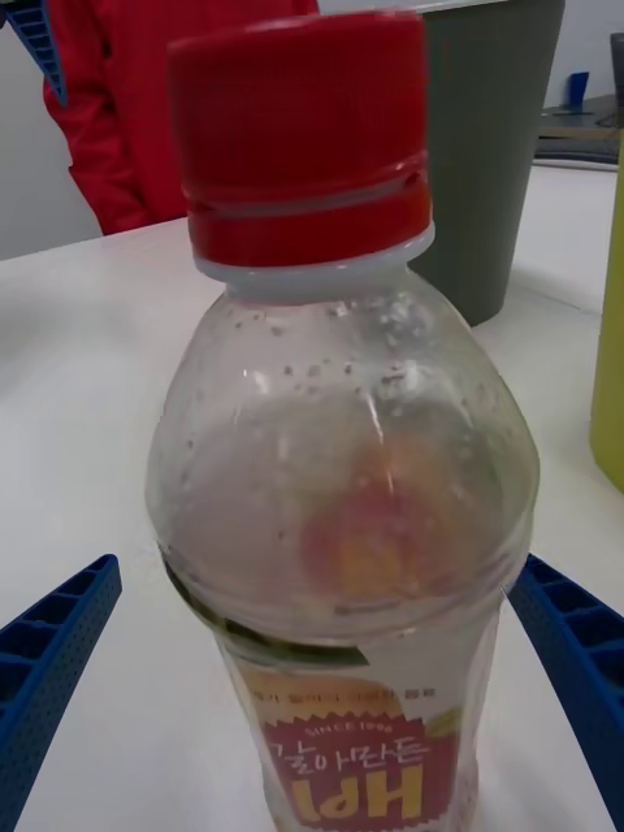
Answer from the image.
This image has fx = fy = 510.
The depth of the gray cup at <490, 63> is 0.320 meters.
